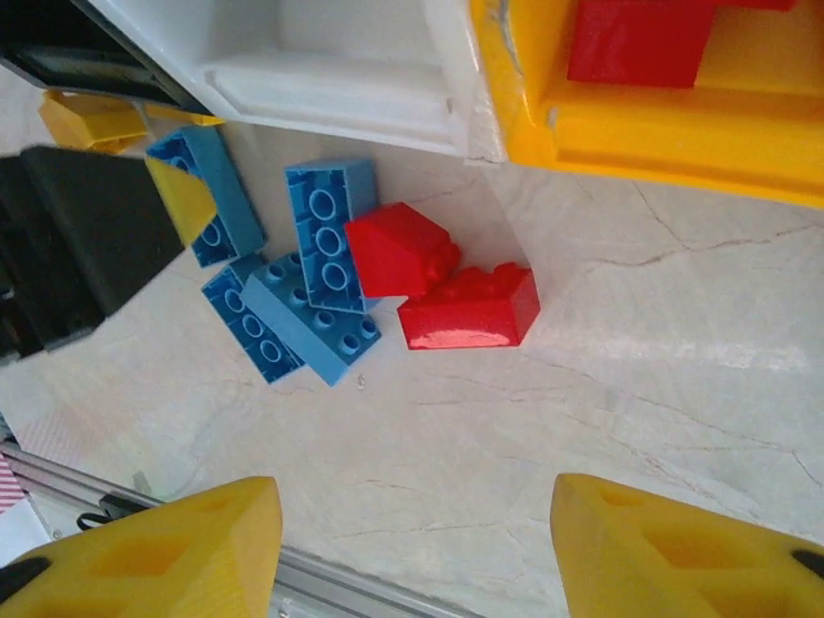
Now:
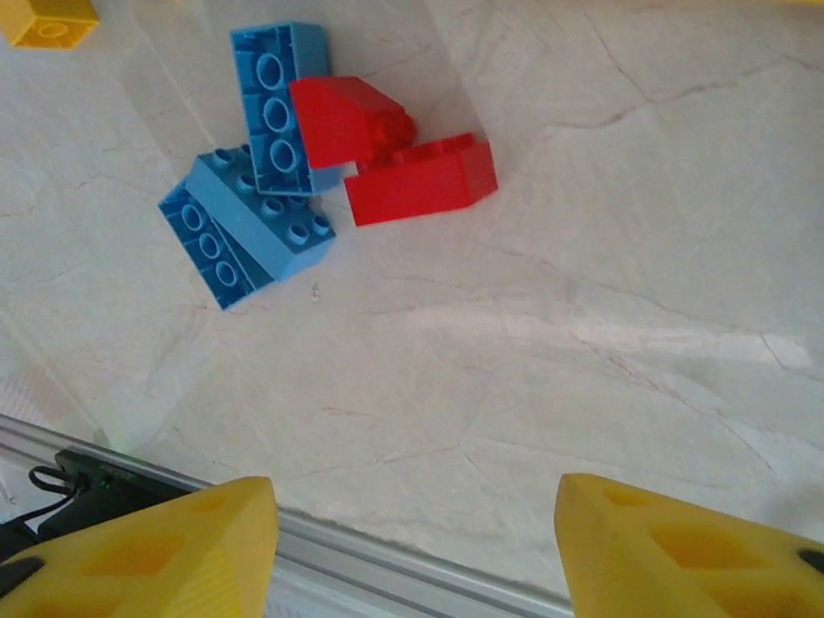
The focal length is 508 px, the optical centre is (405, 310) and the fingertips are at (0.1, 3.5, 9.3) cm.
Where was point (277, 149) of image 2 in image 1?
[329, 270]
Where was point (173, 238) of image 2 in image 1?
[218, 321]
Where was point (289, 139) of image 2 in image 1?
[340, 262]
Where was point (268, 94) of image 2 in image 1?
[320, 223]
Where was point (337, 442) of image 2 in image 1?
[381, 509]
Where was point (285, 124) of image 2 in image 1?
[337, 250]
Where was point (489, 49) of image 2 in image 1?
[533, 190]
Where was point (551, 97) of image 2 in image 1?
[592, 236]
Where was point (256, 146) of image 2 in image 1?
[308, 265]
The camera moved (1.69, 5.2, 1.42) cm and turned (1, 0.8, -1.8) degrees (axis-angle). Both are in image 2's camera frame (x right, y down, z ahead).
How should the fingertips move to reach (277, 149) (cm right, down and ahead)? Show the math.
Same point in image 1: (329, 270)
Lens distortion: small
With the camera's turn undone = (329, 270) rotated by (-1, -0.8, 1.8) degrees = (323, 276)
Shift in y = 276 - 149 = 127 px
Pixels from centre = 276 - 310 = -34 px
Depth = (focal length * move down - pixels from centre * move ahead) / shift = (508 * 5.2 - (-34) * 1.42) / 127 = (2641.6 - (-48.28)) / 127 = 2689.88 / 127 = 21.2 cm
Right of the camera = (x - centre x) * depth / focal length = (277 - 405) * 21.2 / 508 = -5.3 cm
Down from the camera = (y - centre y) * depth / focal length = (149 - 310) * 21.2 / 508 = -6.7 cm
From the fingertips = (right, down, depth) - fingertips = (-5.3, -6.7, 21.2) - (0.1, 3.5, 9.3) = (-5.4, -10.2, 11.9) cm
Between the fingers? no
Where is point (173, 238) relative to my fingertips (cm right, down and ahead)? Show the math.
Same point in image 1: (218, 321)
Lens distortion: small
With the camera's turn undone = (218, 321) rotated by (-1, -0.8, 1.8) degrees = (209, 324)
Shift in y = 324 - 238 = 86 px
Pixels from centre = 324 - 310 = 14 px
Depth = (focal length * move down - pixels from centre * move ahead) / shift = (508 * 5.2 - 14 * 1.42) / 86 = (2641.6 - 19.88) / 86 = 2621.72 / 86 = 30.5 cm
Right of the camera ≈ -14.1 cm
Down from the camera ≈ -4.4 cm
From the fingertips = (right, down, depth) - fingertips = (-14.1, -4.4, 30.5) - (0.1, 3.5, 9.3) = (-14.2, -7.9, 21.2) cm
Between the fingers? no
